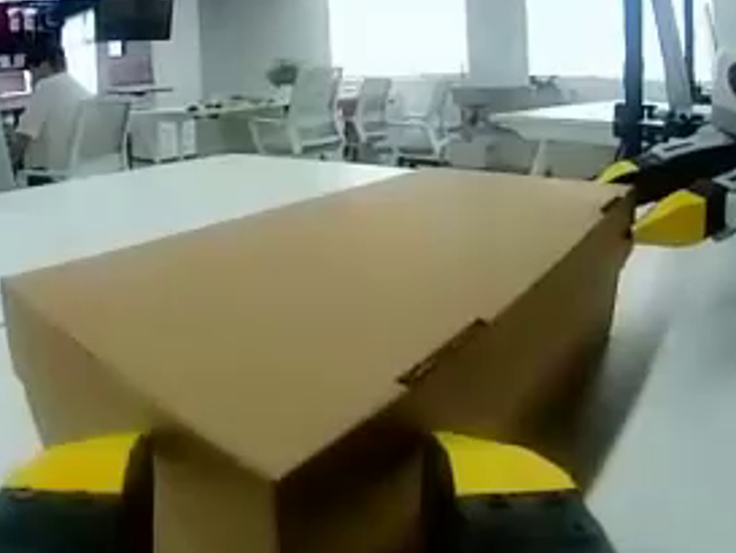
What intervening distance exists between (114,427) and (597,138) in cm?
225.0

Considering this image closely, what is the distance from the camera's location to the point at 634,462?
0.753 ft

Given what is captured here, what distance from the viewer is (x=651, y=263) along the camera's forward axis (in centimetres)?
47.7

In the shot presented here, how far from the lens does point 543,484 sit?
0.097 m

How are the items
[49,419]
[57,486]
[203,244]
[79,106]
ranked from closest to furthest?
[57,486], [49,419], [203,244], [79,106]

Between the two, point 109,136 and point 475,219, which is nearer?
point 475,219

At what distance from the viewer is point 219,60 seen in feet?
18.495

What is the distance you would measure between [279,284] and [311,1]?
5.626 metres

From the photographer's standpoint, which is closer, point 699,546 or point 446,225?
point 699,546

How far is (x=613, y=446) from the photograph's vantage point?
24.3 centimetres

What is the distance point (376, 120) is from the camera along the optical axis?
420.1 cm

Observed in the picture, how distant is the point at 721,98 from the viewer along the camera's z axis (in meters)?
0.328

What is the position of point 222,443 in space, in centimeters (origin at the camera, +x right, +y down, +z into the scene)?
(-2.7, 3.3, 10.6)

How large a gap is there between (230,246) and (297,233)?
3.0cm

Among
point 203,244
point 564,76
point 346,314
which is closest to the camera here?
point 346,314

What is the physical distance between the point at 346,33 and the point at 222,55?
1468 mm

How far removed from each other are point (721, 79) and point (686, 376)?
19.5 cm

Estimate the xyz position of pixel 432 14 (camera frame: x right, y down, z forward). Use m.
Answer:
(0.631, -2.269, 4.639)

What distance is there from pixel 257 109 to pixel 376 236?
3.558 metres

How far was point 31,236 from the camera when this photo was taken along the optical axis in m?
0.581

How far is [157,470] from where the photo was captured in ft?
0.417

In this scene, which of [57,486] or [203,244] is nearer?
[57,486]

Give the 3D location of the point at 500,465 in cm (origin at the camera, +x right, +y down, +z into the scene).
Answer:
(2.6, 3.6, 10.4)
